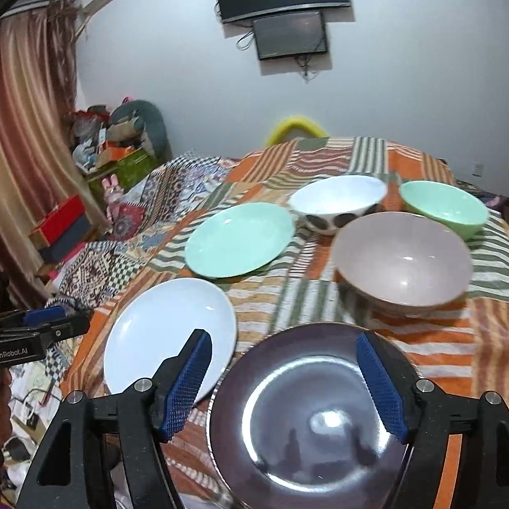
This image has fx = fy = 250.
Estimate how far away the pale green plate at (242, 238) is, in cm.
39.5
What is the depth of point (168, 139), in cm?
149.7
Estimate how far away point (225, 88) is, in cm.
122.6
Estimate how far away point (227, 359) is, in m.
0.243
